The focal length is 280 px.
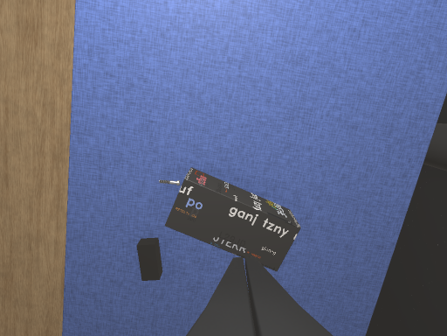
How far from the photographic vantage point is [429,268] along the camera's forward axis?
21.20 inches

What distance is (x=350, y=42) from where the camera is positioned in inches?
14.59

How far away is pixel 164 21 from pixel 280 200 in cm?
29.9

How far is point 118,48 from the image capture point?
1.232ft

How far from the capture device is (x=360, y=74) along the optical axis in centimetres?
38.0

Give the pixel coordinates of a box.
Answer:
(233, 220)

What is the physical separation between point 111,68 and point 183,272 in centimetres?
32.9

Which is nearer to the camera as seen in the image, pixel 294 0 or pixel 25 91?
pixel 294 0

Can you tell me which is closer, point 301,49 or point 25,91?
point 301,49

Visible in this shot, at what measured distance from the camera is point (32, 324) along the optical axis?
148.2cm

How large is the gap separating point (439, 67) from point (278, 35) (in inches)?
8.91

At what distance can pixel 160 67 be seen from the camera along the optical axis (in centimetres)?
38.0

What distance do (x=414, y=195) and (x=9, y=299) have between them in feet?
6.127

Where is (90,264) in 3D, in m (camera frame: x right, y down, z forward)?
(-0.218, 0.158, 0.450)

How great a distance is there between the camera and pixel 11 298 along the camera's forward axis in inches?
56.94

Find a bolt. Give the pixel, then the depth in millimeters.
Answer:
(170, 182), 411 millimeters

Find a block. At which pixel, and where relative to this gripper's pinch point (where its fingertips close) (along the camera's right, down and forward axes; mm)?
[150,259], offset (-122, 97, 295)

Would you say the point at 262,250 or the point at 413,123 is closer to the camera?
the point at 262,250

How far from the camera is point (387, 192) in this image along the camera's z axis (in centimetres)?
41.7

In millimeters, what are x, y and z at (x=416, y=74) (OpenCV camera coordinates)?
(266, -128, 379)
